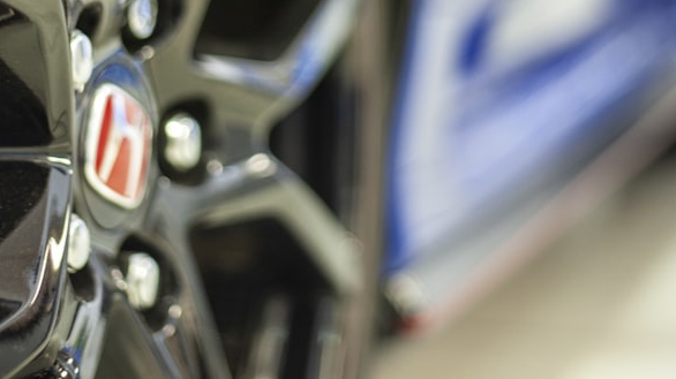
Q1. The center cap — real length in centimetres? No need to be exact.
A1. 6 cm

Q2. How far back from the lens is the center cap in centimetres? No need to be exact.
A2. 102 cm

